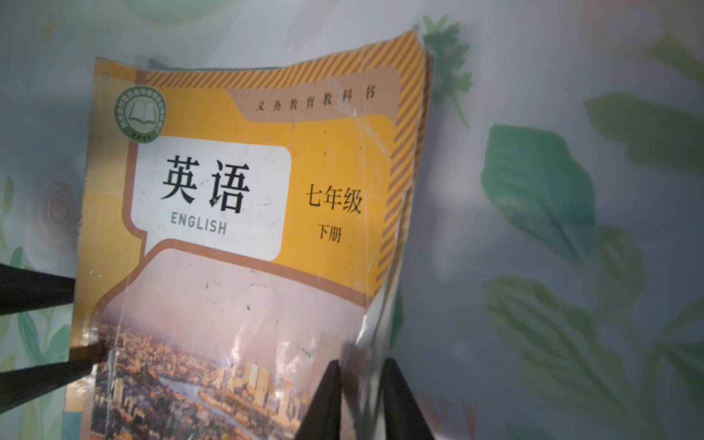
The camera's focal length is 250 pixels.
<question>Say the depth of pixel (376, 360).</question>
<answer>Looks like 10.3 centimeters.</answer>
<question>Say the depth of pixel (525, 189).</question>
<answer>Looks like 9.3 centimeters.</answer>
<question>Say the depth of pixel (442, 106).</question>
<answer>Looks like 10.2 centimeters.</answer>
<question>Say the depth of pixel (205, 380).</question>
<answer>Looks like 12.2 centimeters.</answer>
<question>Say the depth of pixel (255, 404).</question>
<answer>Looks like 11.6 centimeters.</answer>
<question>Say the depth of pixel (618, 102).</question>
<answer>Looks like 8.6 centimeters.</answer>
